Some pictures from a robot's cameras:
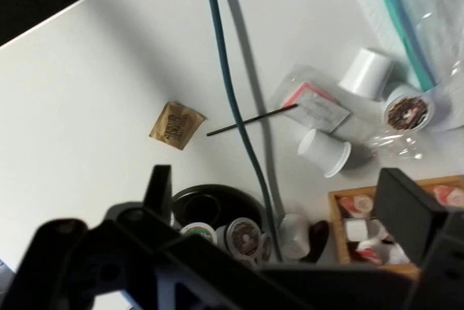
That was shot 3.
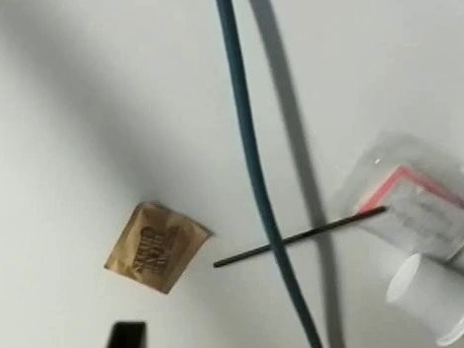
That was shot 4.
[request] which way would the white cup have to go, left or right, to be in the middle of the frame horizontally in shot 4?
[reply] left
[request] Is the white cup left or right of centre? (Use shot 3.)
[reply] right
